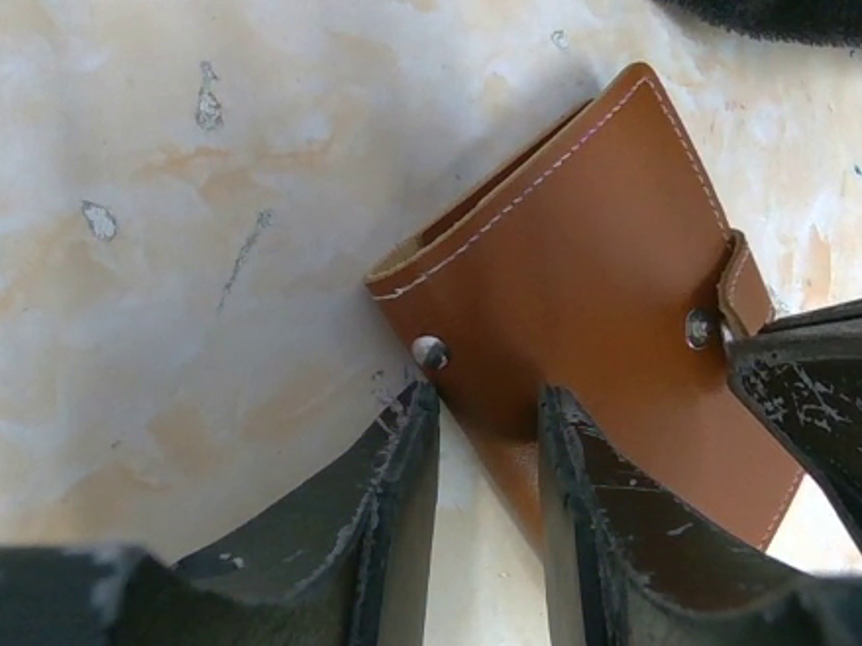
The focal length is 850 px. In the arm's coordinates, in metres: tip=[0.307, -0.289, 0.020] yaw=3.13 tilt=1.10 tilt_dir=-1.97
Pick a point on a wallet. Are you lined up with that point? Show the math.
Wallet: at (574, 285)
Where the gripper would land, going straight down: (481, 406)
Gap right in the image ≈ 0.017 m
Gap up in the image ≈ 0.022 m
Image right, in the arm's axes = (cos(yaw), sin(yaw)) = (cos(3.13), sin(3.13)) = (-1.000, 0.012)
Image up, in the arm's axes = (-sin(yaw), cos(yaw)) = (-0.012, -1.000)
Move = gap right * image right + gap up * image up = 0.017 * (-1.000, 0.012) + 0.022 * (-0.012, -1.000) = (-0.017, -0.022) m
Goal = tip + move = (0.307, -0.289) + (-0.017, -0.022) = (0.290, -0.311) m
Length of the move = sqrt((-0.017)^2 + (-0.022)^2) = 0.028 m
Lined up (within 0.02 m)? 0.028 >= 0.02, so no
